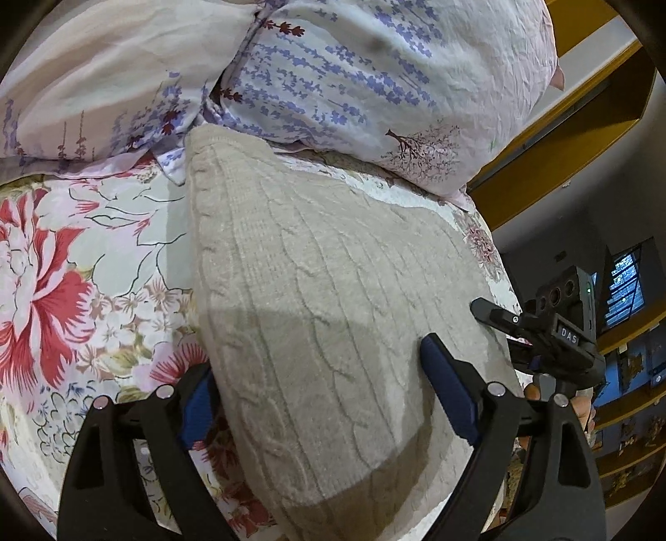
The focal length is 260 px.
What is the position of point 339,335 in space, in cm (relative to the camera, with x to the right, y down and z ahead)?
(0.3, 2.3, 9.1)

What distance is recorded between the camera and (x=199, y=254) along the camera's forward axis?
0.089 metres

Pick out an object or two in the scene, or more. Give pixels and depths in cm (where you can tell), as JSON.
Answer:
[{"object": "bedspread", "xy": [83, 271]}, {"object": "pillows", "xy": [374, 75], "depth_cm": 15.6}]

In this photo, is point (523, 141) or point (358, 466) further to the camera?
point (523, 141)

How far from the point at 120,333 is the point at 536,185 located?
1.724 meters

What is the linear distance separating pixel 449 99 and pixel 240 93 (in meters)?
0.189

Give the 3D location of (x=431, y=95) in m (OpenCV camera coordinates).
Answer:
(0.092, -0.161, 0.179)

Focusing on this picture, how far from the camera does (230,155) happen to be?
0.392 ft

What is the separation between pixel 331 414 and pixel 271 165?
0.128m

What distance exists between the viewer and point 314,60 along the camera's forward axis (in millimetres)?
136

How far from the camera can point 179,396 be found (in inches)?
2.63

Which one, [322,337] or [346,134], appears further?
[346,134]

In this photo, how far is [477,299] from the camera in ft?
0.594

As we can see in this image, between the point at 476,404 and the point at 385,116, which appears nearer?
the point at 476,404

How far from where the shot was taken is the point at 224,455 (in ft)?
0.279

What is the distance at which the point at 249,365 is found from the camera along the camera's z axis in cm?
7.4

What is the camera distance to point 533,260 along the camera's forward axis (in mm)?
2402

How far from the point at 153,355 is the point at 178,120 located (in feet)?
0.446
